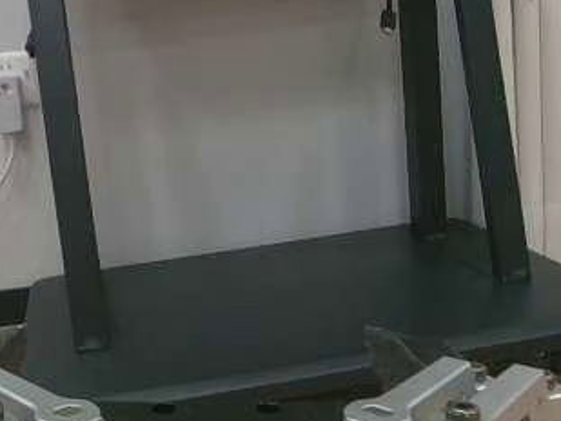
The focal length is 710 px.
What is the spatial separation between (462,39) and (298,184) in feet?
1.22

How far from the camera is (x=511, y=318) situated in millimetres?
845

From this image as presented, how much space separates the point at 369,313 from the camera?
0.88 metres

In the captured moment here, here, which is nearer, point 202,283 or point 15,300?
point 202,283

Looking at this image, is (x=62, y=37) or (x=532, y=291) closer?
(x=62, y=37)

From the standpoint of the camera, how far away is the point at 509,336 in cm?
80.5

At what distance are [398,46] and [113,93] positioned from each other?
1.523 feet

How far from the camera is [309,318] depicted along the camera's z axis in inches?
34.28

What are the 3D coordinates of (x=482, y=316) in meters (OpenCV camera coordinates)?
(0.222, 0.119, 0.853)

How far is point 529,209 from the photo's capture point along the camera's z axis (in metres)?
1.11

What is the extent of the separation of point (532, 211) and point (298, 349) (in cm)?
49.5

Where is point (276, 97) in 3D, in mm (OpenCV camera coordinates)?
(-8, -182, 1148)

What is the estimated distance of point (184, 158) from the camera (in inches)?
44.59

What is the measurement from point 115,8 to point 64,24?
0.940ft

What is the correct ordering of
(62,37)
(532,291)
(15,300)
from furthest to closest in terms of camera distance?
(15,300)
(532,291)
(62,37)

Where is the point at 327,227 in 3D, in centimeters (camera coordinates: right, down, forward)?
(7.4, 2.8, 121.6)

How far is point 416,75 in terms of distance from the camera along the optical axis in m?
1.08

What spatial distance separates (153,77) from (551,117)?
1.925ft

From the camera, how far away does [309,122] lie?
46.07 inches

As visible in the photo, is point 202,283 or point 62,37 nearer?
point 62,37

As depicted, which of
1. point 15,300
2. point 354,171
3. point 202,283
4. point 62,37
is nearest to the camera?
point 62,37

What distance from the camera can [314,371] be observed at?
753 mm

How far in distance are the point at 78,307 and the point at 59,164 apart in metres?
0.17
